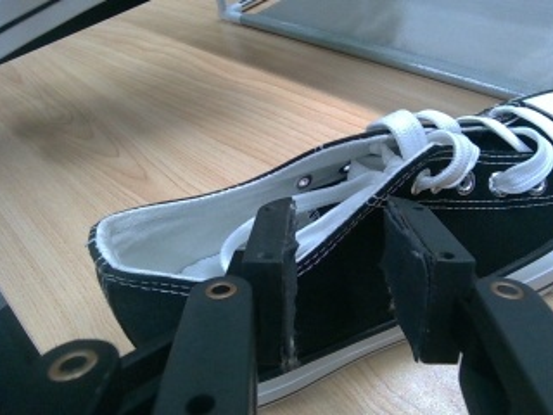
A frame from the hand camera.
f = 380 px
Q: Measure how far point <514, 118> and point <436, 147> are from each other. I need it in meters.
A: 0.080 m
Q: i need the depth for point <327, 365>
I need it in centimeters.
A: 13.6 cm
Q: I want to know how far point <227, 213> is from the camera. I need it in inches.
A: 5.8 in
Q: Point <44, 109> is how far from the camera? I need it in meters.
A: 0.345 m
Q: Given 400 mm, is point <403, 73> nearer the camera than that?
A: Yes
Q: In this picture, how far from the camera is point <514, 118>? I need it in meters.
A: 0.159 m
